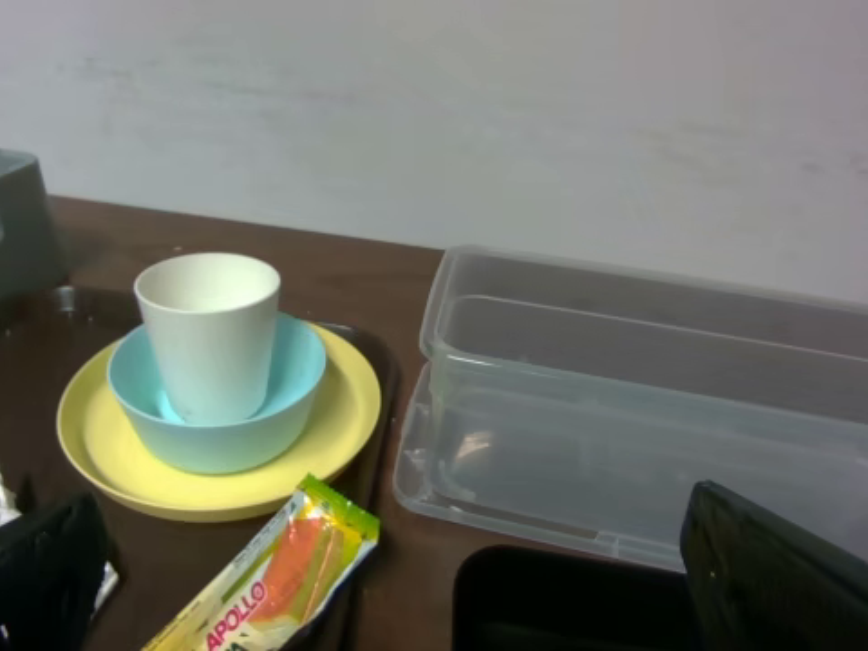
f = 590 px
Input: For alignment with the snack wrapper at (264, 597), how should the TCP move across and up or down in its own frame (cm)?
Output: 5.0 cm left / 13.6 cm down
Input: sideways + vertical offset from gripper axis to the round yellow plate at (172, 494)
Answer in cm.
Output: 10.9 cm left / 13.4 cm down
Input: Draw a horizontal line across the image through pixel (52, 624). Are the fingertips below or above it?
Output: above
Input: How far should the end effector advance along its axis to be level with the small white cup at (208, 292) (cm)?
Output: 24.9 cm
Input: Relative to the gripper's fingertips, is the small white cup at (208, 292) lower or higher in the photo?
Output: higher
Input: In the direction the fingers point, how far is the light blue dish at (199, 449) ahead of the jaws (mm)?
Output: 172 mm
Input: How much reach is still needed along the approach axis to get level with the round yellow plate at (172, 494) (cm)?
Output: 16.5 cm
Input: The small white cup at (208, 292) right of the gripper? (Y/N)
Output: N
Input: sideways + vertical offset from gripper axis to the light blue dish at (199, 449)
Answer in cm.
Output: 9.3 cm left / 11.1 cm down
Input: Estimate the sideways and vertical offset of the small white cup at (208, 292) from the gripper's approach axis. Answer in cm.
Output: 10.3 cm left / 5.5 cm down
